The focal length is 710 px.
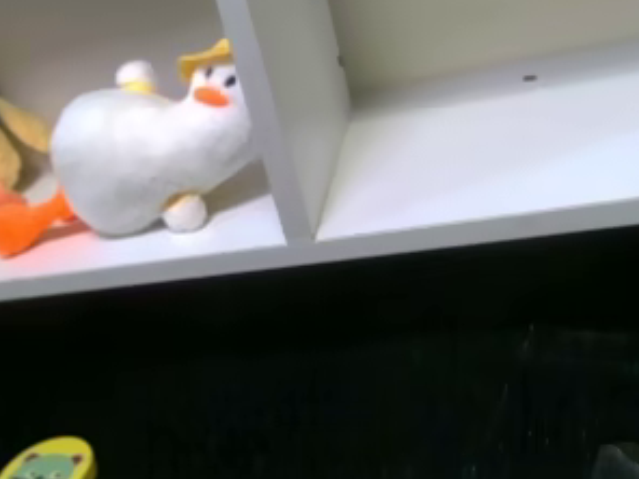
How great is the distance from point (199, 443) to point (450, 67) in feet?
0.777

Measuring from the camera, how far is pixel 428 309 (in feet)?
1.166

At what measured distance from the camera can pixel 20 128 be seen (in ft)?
1.317

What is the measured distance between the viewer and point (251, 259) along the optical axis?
294mm

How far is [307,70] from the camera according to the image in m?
0.315

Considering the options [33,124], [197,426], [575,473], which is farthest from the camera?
[33,124]

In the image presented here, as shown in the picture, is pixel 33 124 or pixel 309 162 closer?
pixel 309 162

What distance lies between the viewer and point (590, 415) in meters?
0.282

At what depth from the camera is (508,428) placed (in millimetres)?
286

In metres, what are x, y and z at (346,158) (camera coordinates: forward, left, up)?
(0.341, -0.012, 0.039)

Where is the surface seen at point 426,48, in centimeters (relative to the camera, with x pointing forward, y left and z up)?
(38.7, -5.7, 10.4)

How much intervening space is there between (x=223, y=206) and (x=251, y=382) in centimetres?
8.8

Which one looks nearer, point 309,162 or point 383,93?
point 309,162

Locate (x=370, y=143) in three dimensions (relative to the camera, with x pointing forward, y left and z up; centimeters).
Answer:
(34.7, -2.4, 4.7)

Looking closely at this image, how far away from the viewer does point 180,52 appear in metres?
0.389

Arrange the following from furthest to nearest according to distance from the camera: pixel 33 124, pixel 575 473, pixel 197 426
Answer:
pixel 33 124 → pixel 197 426 → pixel 575 473

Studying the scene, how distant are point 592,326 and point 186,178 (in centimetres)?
19.0

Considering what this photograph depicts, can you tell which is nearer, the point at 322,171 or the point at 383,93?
the point at 322,171

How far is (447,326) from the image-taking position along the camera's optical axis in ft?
1.121

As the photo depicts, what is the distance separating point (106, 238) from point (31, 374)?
122 millimetres

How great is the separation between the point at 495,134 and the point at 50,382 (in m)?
0.270

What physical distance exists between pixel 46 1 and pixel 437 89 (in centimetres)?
22.2

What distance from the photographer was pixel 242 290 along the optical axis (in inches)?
16.10
